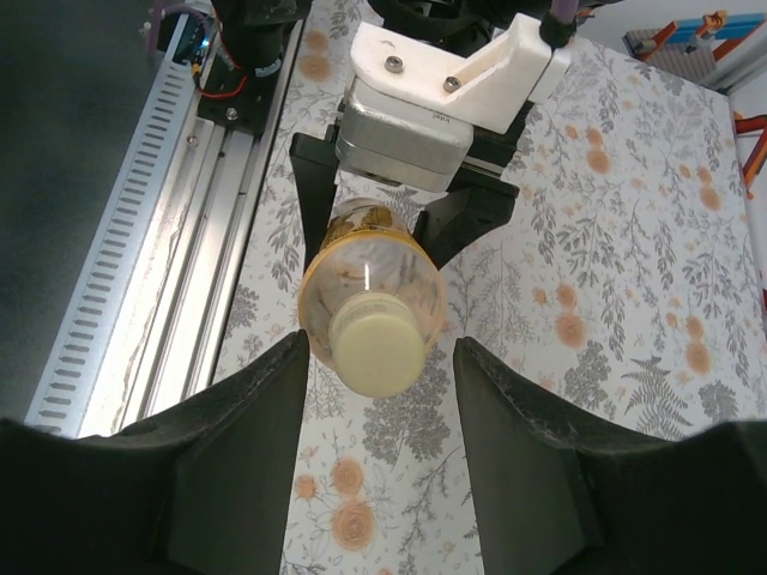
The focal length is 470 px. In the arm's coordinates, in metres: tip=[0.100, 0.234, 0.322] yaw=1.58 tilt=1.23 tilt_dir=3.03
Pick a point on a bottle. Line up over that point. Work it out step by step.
Bottle: pixel (374, 294)
Going straight down, the gripper lands at: (380, 346)
Offset right in the picture: about -0.001 m
Offset up in the picture: about 0.019 m
Picture right, in the arm's axes = (cos(yaw), sin(yaw)) = (cos(1.58), sin(1.58)) = (-0.009, 1.000)
Picture up, in the arm's axes = (-sin(yaw), cos(yaw)) = (-1.000, -0.009)
Move = offset right * picture right + offset up * picture up = -0.001 * (-0.009, 1.000) + 0.019 * (-1.000, -0.009) = (-0.019, -0.001) m
Target = tip + move = (0.100, 0.234) + (-0.019, -0.001) = (0.081, 0.233) m
Length of the move = sqrt((-0.019)^2 + (-0.001)^2) = 0.019 m
Lined up already (within 0.02 m)? 0.019 < 0.02, so yes
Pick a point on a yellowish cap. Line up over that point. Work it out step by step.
Yellowish cap: pixel (376, 342)
Going straight down, the gripper lands at: (380, 346)
Offset right in the picture: about -0.001 m
Offset up in the picture: about 0.001 m
Picture right, in the arm's axes = (cos(yaw), sin(yaw)) = (cos(1.58), sin(1.58)) = (-0.009, 1.000)
Picture up, in the arm's axes = (-sin(yaw), cos(yaw)) = (-1.000, -0.009)
Move = offset right * picture right + offset up * picture up = -0.001 * (-0.009, 1.000) + 0.001 * (-1.000, -0.009) = (-0.001, -0.001) m
Target = tip + move = (0.100, 0.234) + (-0.001, -0.001) = (0.099, 0.233) m
Length of the move = sqrt((-0.001)^2 + (-0.001)^2) = 0.001 m
Lined up already (within 0.02 m)? 0.001 < 0.02, so yes
